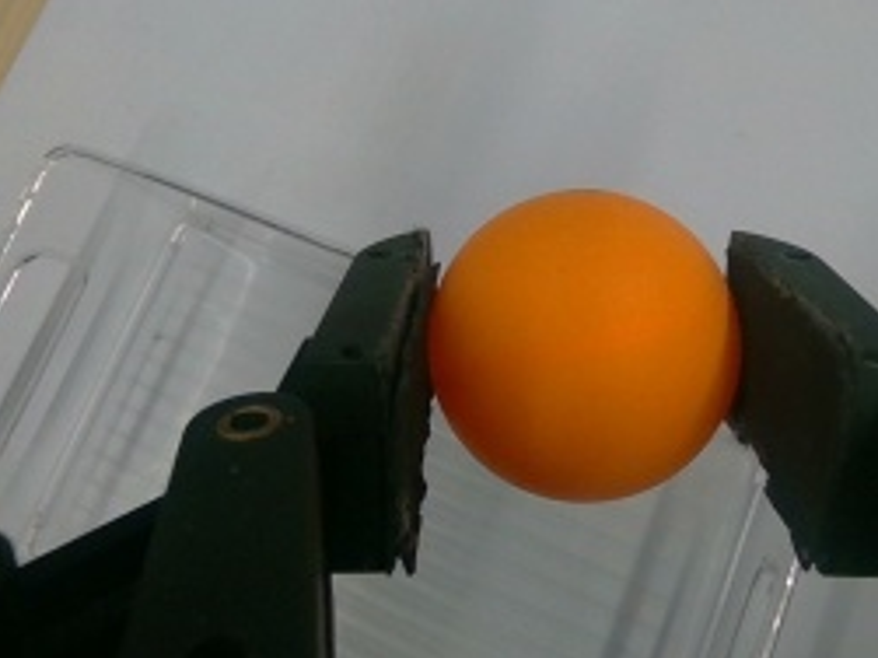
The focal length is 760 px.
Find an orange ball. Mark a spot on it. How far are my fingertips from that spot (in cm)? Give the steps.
Where the fingertips would meet: pixel (579, 295), depth ≈ 11.4 cm
Orange ball: pixel (585, 344), depth ≈ 7.4 cm
Ahead = object depth - fingertip depth = 7.4 - 11.4 = -4.0 cm
Right of the fingertips ≈ -0.3 cm
Down from the fingertips ≈ 0.2 cm
Straight-line distance = sqrt(ahead^2 + right^2 + down^2) = sqrt((-4.0)^2 + (-0.3)^2 + 0.2^2) = 4.0 cm
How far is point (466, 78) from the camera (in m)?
0.319
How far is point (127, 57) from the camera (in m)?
0.353
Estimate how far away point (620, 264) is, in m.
0.077
